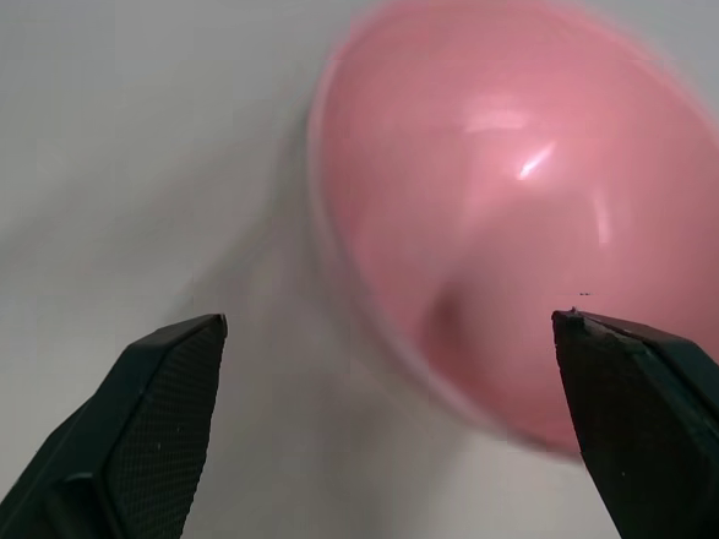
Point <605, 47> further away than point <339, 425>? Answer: yep
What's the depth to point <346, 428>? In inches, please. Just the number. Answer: 5.6
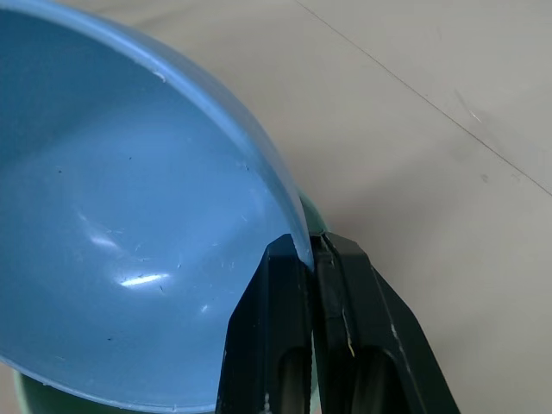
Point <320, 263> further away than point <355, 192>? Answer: nope
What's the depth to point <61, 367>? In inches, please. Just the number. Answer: 5.2
